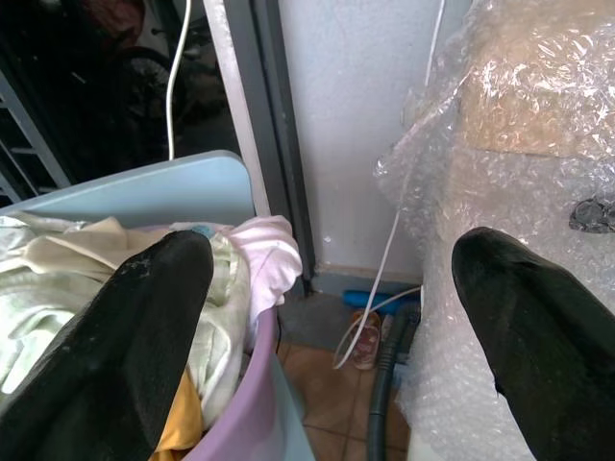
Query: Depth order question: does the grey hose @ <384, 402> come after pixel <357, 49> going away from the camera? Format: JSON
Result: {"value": true}
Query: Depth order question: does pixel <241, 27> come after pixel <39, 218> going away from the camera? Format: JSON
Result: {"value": true}
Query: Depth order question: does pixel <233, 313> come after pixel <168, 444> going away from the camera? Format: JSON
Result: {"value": true}
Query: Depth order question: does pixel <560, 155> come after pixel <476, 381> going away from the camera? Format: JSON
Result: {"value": false}
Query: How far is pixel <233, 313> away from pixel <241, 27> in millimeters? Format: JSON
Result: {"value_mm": 554}
